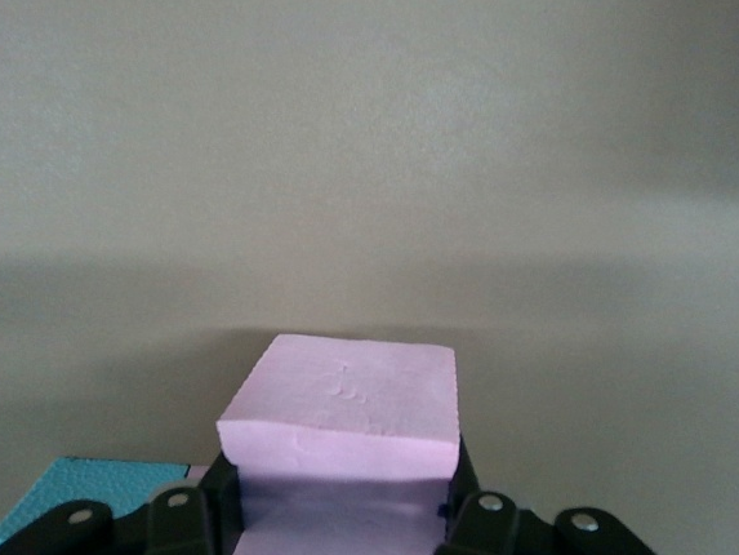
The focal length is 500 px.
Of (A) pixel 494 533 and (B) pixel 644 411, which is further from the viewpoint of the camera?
(B) pixel 644 411

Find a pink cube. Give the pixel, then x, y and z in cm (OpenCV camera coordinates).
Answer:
(344, 412), at (-0.6, 3.5, 12.9)

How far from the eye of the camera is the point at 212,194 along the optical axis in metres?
0.225

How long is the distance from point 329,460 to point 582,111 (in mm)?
214

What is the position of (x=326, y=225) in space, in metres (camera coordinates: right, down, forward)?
(-0.020, -0.024, 0.236)

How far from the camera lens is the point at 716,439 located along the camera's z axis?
294 mm

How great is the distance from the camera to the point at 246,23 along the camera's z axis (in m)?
0.217

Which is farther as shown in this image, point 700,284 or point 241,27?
point 700,284

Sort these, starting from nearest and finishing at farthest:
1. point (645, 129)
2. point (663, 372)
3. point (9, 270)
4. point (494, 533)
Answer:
point (494, 533)
point (9, 270)
point (645, 129)
point (663, 372)

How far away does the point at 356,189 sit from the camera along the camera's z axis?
0.774 ft

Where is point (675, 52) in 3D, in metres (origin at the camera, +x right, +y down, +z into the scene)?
(0.157, -0.116, 0.253)

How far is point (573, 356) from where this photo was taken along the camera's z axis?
269mm

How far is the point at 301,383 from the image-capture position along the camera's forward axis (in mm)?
141

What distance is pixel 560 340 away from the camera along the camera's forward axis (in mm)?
266

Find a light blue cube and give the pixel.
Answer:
(78, 493)

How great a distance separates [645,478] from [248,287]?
25.4 cm

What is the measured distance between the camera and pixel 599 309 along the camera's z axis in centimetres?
26.7

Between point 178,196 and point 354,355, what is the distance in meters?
0.118

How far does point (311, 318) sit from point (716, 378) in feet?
0.788
